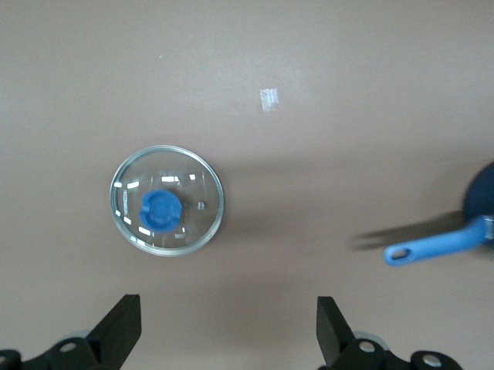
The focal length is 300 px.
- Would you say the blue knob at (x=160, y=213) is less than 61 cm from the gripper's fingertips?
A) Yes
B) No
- A
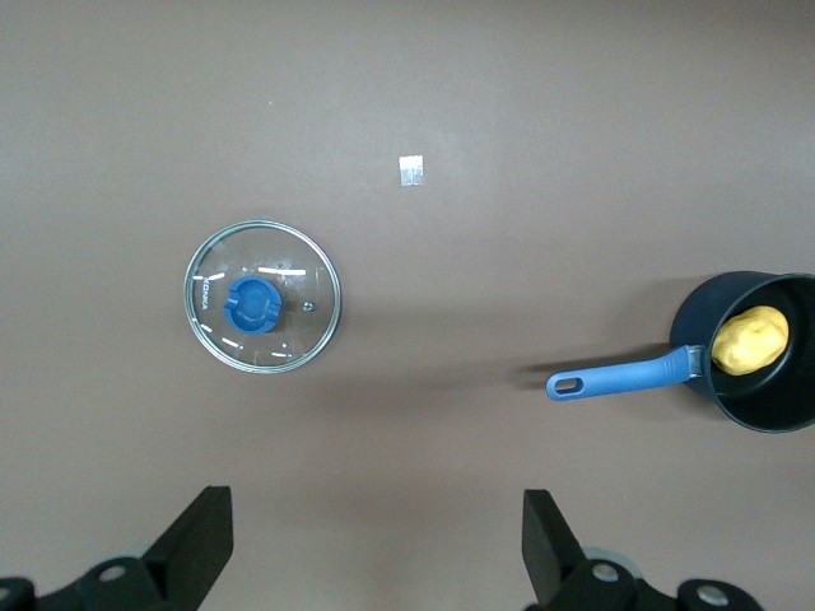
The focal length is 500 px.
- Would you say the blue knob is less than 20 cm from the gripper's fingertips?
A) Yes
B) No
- B
